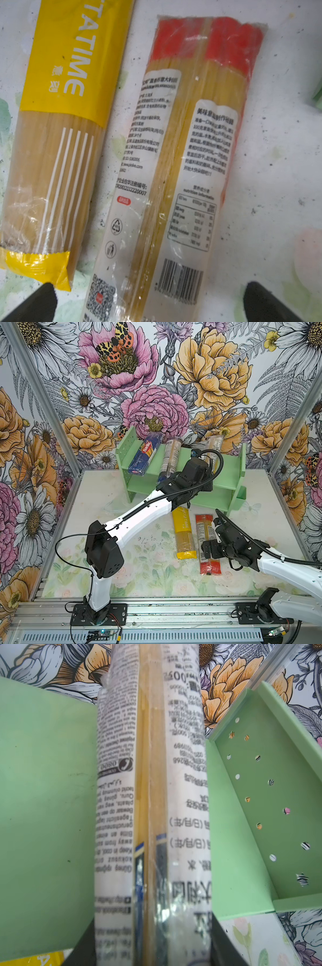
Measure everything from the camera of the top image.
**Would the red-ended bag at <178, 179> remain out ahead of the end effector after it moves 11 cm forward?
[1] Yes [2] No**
2

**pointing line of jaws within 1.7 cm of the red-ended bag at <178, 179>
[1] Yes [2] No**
2

